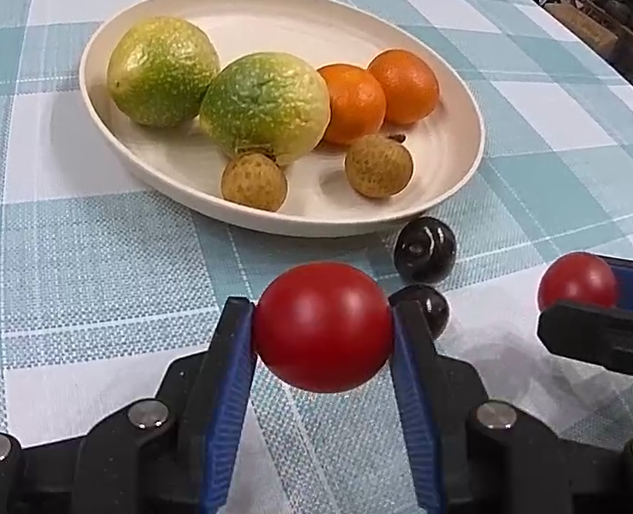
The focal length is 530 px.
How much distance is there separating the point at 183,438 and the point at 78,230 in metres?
0.165

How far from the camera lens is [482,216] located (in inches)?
11.43

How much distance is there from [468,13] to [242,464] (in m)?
0.498

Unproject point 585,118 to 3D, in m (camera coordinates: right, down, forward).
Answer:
(0.239, -0.116, 0.410)

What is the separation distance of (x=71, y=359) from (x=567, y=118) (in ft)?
1.338

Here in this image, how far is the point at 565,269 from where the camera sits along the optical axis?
0.178m

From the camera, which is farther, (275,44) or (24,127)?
(275,44)

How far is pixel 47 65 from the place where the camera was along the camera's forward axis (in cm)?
28.2

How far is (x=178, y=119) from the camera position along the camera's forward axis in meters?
0.244

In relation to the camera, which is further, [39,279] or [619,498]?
[39,279]

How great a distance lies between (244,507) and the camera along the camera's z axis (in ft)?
0.547

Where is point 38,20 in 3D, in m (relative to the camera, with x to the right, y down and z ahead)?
(-0.203, -0.163, 0.311)

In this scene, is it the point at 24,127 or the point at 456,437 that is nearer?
the point at 456,437

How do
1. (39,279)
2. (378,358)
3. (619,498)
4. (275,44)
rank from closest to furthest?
1. (619,498)
2. (378,358)
3. (39,279)
4. (275,44)

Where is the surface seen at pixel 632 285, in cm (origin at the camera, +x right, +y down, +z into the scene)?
(12.1, 1.5, 17.6)

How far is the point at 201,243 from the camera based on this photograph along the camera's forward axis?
0.229 m

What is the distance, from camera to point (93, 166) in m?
0.240

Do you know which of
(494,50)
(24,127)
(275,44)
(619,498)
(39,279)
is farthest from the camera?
(494,50)

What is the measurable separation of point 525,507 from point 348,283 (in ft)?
0.224

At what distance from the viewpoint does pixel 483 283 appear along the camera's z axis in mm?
257

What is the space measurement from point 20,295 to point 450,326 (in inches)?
7.32

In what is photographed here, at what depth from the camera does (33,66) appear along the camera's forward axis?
278mm

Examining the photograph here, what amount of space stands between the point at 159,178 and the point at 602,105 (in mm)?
426
